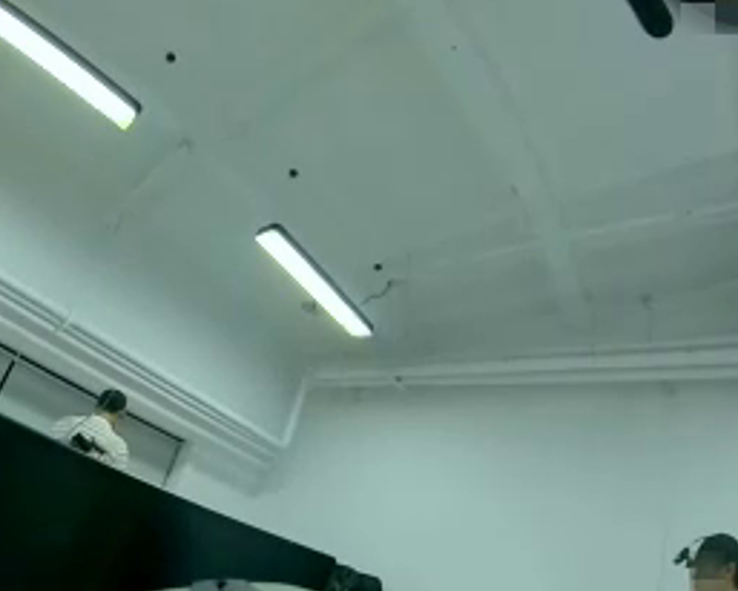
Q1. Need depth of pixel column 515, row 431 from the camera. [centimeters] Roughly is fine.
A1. About 344 centimeters

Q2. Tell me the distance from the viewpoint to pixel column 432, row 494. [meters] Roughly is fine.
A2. About 3.39 meters

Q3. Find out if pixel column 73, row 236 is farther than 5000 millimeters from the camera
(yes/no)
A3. No

